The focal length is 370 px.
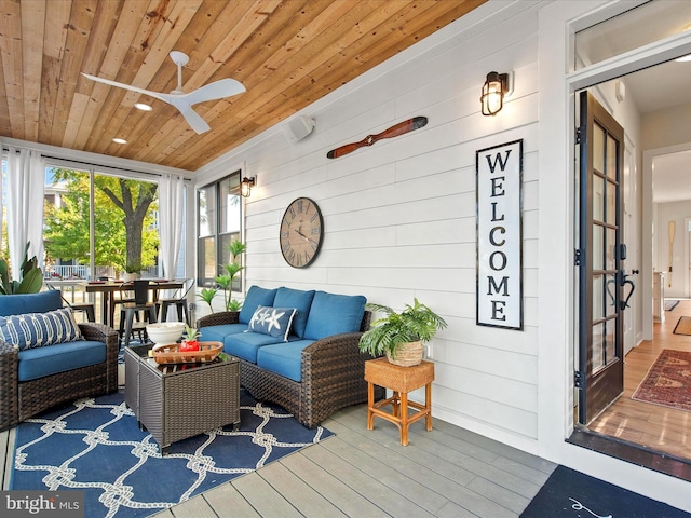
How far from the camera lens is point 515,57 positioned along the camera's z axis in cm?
234

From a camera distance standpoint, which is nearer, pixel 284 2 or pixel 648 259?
pixel 284 2

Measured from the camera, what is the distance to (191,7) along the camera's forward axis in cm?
239

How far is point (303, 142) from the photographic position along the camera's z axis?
13.6 feet

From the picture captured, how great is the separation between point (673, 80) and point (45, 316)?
6.35 meters

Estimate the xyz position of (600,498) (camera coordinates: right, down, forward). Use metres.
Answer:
(1.26, 1.18, 1.80)

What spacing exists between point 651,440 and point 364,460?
5.63ft

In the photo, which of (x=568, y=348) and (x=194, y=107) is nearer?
(x=568, y=348)

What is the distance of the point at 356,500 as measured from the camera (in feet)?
5.94

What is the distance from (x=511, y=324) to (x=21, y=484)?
114 inches

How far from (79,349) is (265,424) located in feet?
5.73

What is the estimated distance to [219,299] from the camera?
19.2 ft

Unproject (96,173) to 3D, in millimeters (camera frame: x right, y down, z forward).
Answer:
(-3981, -1373, 5844)

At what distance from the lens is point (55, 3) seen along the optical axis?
239cm

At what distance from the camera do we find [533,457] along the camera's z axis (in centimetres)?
219

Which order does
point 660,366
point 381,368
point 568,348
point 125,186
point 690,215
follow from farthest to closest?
point 690,215 > point 125,186 > point 660,366 > point 381,368 > point 568,348

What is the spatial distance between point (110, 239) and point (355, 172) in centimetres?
476

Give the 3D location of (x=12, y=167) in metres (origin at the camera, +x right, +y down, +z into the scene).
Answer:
(-4.50, -1.23, 4.93)

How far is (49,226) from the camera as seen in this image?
213 inches

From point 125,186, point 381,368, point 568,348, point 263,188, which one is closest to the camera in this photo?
point 568,348

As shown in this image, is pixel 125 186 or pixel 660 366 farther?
pixel 125 186

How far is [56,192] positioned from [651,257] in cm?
863

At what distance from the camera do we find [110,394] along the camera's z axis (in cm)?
329
